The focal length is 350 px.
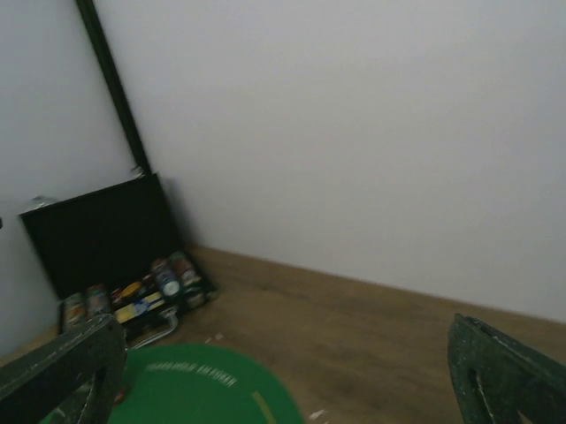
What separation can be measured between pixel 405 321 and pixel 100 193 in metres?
0.683

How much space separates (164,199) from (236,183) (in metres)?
0.205

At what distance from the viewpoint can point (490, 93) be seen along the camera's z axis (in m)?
0.425

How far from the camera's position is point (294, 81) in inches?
22.38

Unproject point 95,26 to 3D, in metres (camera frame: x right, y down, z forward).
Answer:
(-0.428, -0.428, 0.784)

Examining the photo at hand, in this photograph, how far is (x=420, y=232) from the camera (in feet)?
1.860

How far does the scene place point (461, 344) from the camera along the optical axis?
0.288ft

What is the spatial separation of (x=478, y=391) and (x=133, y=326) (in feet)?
2.194

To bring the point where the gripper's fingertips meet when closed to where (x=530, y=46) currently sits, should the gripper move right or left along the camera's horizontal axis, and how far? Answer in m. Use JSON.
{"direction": "right", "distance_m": 0.278}

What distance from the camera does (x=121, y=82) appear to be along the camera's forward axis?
836mm

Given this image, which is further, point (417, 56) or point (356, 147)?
point (356, 147)

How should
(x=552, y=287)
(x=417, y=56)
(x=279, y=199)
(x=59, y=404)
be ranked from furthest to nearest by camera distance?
(x=279, y=199) → (x=552, y=287) → (x=417, y=56) → (x=59, y=404)

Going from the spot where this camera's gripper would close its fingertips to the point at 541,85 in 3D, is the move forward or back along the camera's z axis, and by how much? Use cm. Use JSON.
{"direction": "forward", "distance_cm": 29.9}

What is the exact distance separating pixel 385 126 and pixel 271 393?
1.385 feet

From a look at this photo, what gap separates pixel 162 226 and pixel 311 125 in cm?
46.7

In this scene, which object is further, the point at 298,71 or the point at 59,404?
the point at 298,71

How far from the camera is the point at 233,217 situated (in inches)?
32.35

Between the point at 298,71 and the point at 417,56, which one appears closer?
the point at 417,56

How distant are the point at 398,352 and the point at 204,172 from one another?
0.551 metres

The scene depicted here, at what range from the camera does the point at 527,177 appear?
445 mm

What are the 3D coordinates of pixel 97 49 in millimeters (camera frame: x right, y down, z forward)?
(-432, -384, 803)

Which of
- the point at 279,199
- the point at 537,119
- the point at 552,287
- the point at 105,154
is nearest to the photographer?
the point at 537,119

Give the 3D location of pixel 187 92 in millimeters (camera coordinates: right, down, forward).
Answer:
(-196, -251, 720)

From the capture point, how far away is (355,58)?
0.496 m

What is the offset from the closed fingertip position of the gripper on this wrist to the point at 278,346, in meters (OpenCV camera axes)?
(-0.007, 0.187, 0.470)

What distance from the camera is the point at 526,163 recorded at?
0.438 meters

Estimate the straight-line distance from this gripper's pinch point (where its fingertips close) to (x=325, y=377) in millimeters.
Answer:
451
